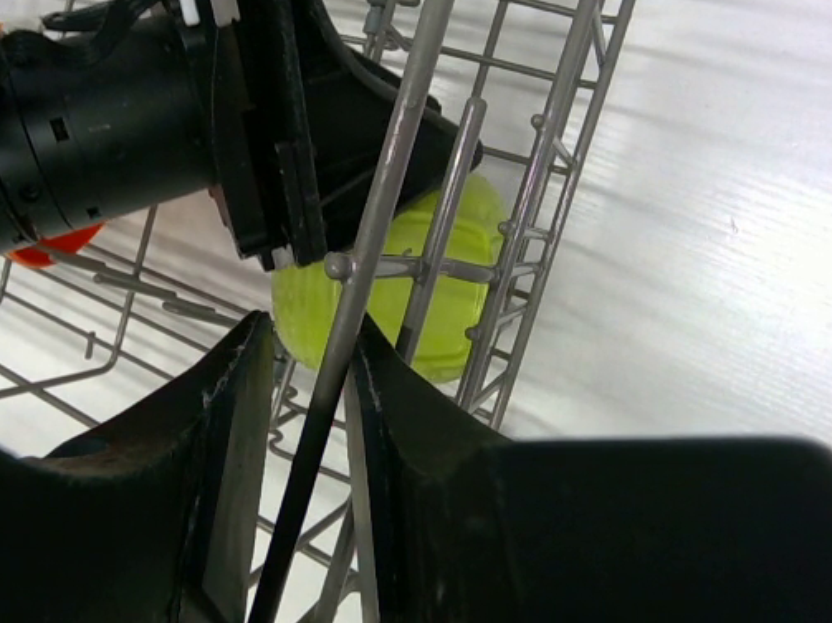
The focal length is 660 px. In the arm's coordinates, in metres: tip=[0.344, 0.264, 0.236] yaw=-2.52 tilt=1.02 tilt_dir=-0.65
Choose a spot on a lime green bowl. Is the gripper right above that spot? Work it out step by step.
Lime green bowl: pixel (303, 291)
Spot straight below the gripper: (441, 305)
Offset right in the image: about -0.052 m
Offset up in the image: about 0.005 m
Image right, in the arm's axes = (cos(yaw), sin(yaw)) = (cos(-2.52), sin(-2.52)) = (-0.813, -0.582)
Image up, in the arm's axes = (-sin(yaw), cos(yaw)) = (0.582, -0.813)
Move = offset right * image right + offset up * image up = -0.052 * (-0.813, -0.582) + 0.005 * (0.582, -0.813) = (0.045, 0.026) m
Target = tip + move = (0.344, 0.264) + (0.045, 0.026) = (0.389, 0.290) m
Length of the move = sqrt(0.045^2 + 0.026^2) = 0.052 m
Lined up (within 0.02 m)? 0.052 >= 0.02, so no
